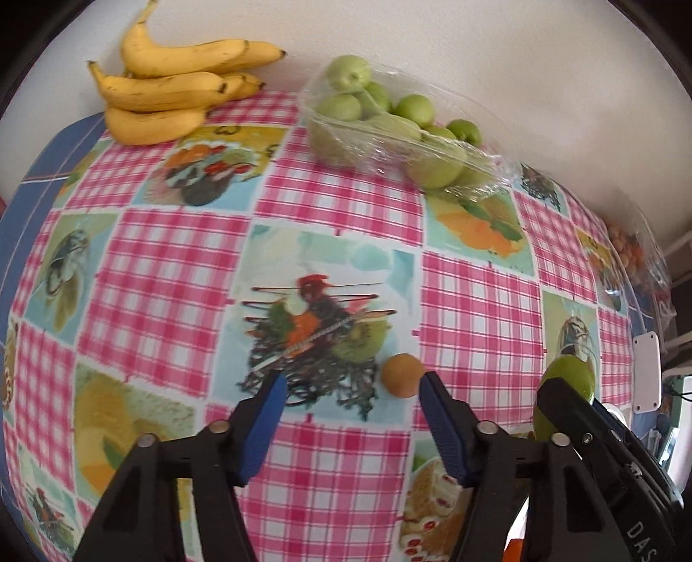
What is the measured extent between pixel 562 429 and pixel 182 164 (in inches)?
12.66

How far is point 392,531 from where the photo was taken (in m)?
0.123

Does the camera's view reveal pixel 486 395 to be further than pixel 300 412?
Yes

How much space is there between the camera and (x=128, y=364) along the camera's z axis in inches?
4.95

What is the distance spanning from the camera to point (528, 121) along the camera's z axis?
219 mm

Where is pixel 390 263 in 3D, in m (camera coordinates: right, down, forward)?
(0.027, -0.028, 0.179)

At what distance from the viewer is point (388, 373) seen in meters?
0.141

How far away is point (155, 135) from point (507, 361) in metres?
0.380

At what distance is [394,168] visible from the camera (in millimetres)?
193

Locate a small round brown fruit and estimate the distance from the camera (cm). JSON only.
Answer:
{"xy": [402, 374], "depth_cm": 13.8}

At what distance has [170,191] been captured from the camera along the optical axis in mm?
167

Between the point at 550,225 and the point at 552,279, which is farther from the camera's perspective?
the point at 550,225

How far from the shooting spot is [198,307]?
0.147 metres

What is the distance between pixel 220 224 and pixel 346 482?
18.7 centimetres

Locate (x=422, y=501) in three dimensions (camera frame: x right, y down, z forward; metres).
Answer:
(0.046, 0.127, 0.133)

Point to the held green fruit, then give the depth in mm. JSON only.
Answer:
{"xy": [571, 374], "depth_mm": 94}

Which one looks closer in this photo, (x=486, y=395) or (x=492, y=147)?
(x=486, y=395)

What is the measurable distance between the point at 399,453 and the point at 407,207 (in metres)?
0.177

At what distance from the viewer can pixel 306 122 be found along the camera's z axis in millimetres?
157
